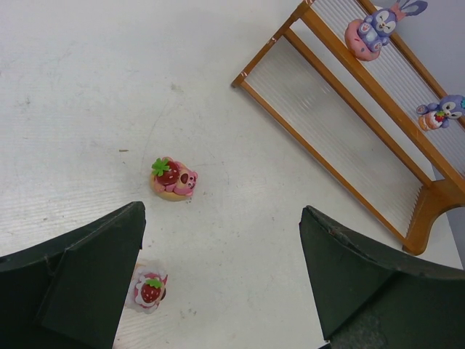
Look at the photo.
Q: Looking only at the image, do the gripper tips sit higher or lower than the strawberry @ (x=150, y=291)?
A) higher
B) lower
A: A)
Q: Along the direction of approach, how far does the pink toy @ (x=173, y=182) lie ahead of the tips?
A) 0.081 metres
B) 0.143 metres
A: B)
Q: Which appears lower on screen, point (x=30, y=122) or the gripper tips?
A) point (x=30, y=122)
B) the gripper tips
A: B)
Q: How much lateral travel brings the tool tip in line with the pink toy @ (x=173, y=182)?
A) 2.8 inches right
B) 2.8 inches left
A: B)
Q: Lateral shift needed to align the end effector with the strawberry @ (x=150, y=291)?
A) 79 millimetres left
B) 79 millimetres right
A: A)
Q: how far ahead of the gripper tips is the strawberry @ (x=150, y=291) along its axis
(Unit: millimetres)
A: 14 millimetres.
